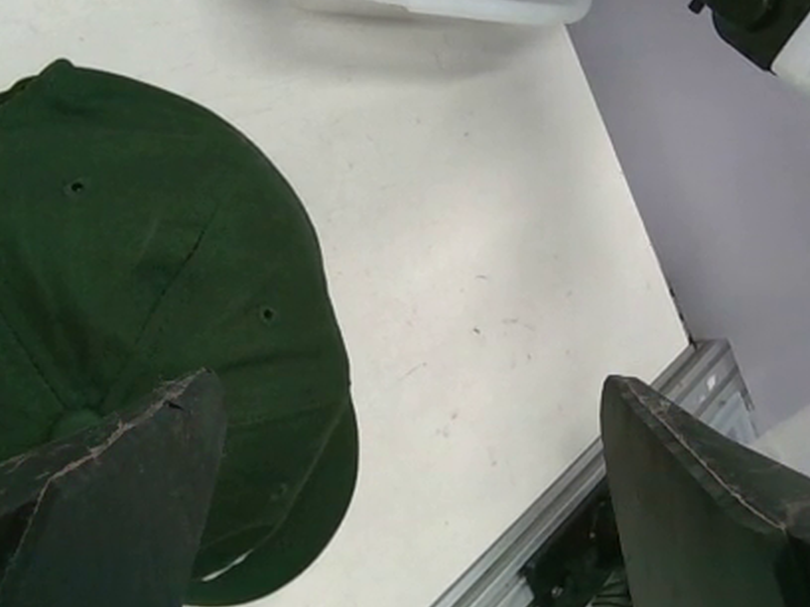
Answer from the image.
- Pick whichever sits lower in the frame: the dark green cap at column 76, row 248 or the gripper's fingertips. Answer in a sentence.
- In the frame, the gripper's fingertips appear lower than the dark green cap at column 76, row 248.
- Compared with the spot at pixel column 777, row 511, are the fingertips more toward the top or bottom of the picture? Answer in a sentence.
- The fingertips are closer to the top edge than the spot at pixel column 777, row 511.
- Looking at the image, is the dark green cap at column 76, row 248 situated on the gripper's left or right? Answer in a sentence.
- From the hand's current position, the dark green cap at column 76, row 248 is to the left.
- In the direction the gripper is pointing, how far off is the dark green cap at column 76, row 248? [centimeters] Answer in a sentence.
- The fingertips would come level with the dark green cap at column 76, row 248 after a forward move of 6.8 cm.
